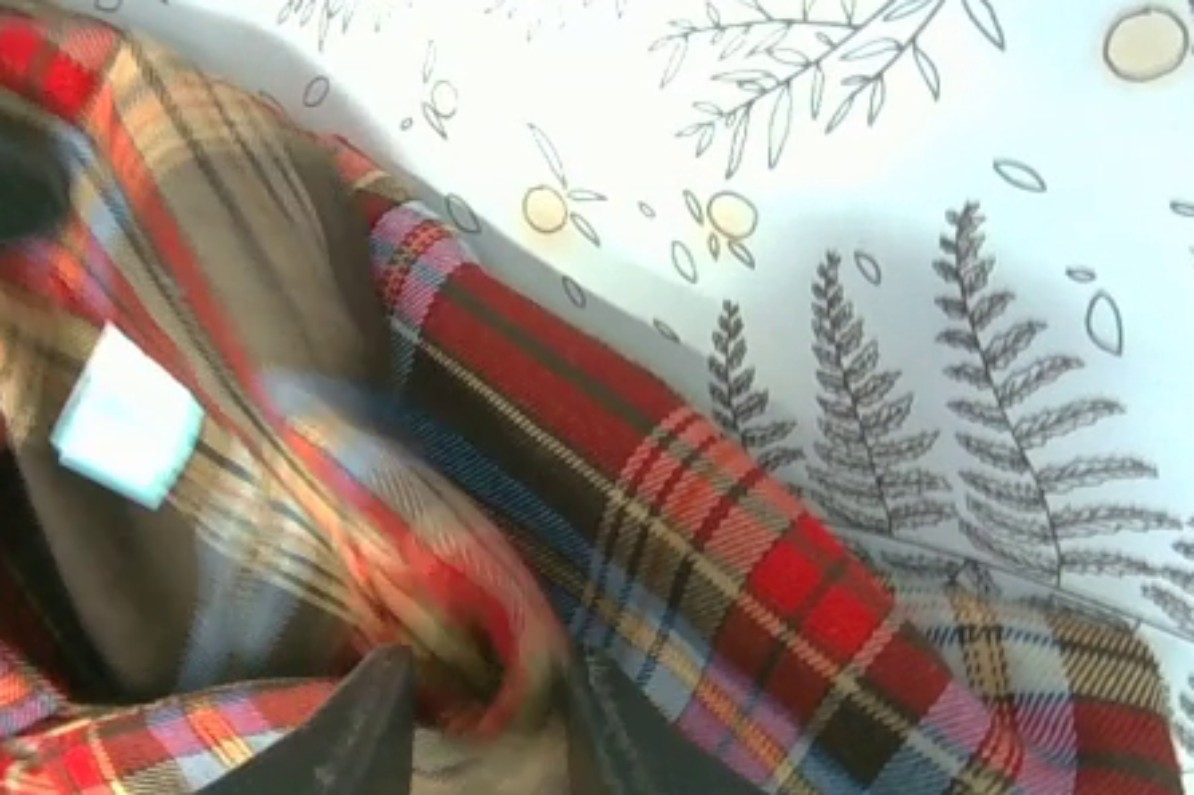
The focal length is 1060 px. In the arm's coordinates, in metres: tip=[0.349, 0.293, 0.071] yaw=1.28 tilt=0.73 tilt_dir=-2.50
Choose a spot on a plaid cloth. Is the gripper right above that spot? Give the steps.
Plaid cloth: at (531, 496)
Going straight down, the gripper lands at: (489, 669)
Gap right in the image ~ -0.008 m, ignoring height (the point only appears right of the landing spot because of the viewpoint)
Gap up in the image ~ 0.017 m
Image right, in the arm's axes = (cos(yaw), sin(yaw)) = (cos(1.28), sin(1.28)) = (0.287, 0.958)
Image up, in the arm's axes = (-sin(yaw), cos(yaw)) = (-0.958, 0.287)
Move = gap right * image right + gap up * image up = -0.008 * (0.287, 0.958) + 0.017 * (-0.958, 0.287) = (-0.019, -0.003) m
New position = tip + move = (0.349, 0.293) + (-0.019, -0.003) = (0.330, 0.290) m
Distance to move = sqrt((-0.019)**2 + (-0.003)**2) = 0.019 m
Lined up (within 0.02 m)? 0.019 < 0.02, so yes
